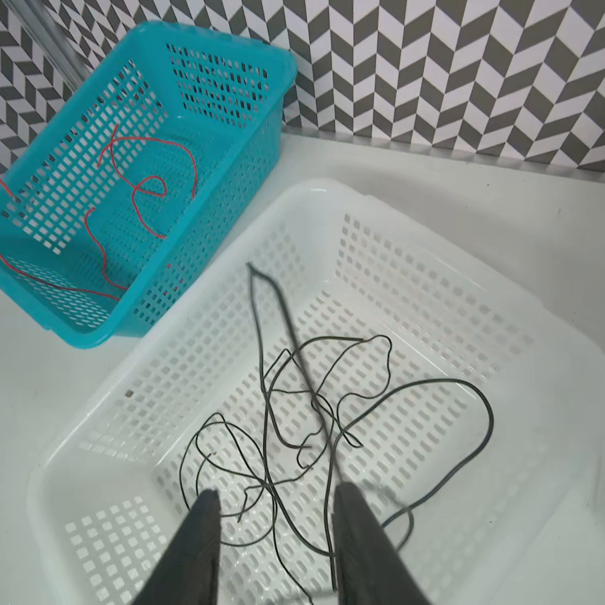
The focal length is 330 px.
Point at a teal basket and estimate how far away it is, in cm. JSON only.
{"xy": [192, 86], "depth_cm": 46.5}
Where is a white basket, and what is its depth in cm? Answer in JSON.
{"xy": [370, 274], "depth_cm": 31.8}
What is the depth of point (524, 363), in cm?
25.3
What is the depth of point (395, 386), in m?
0.309
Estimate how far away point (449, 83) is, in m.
0.341
